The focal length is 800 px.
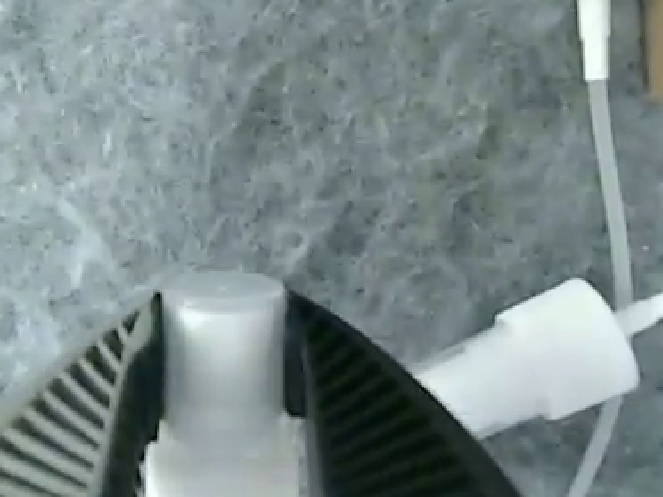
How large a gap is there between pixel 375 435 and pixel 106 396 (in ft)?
0.119

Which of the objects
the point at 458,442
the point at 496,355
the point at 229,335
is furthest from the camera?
the point at 496,355

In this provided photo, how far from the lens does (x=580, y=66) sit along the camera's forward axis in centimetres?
16.9

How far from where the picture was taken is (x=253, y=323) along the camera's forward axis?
126 mm

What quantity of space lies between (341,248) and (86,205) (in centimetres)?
5.6

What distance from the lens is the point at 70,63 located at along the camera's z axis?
17.0cm

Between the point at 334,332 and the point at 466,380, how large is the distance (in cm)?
3.7

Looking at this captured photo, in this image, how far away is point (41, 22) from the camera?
170mm

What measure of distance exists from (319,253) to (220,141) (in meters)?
0.032

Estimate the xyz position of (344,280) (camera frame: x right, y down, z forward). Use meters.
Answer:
(0.003, 0.007, 0.170)

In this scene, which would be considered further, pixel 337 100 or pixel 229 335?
pixel 337 100

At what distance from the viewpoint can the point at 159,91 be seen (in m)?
0.170

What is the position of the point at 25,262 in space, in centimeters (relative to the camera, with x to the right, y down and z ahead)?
(-6.7, 0.3, 17.1)

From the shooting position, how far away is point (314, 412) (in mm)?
111

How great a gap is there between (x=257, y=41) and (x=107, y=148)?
4.0 centimetres

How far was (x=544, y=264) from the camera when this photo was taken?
170mm

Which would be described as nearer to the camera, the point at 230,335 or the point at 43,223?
the point at 230,335

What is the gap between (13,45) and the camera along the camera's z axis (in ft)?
0.559

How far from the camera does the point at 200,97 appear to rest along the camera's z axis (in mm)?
170

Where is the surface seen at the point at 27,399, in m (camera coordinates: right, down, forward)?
(-0.040, 0.020, 0.104)

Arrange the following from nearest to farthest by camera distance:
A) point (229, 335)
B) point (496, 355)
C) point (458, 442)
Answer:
point (458, 442), point (229, 335), point (496, 355)

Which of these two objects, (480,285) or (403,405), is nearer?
(403,405)

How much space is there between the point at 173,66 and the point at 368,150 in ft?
0.149
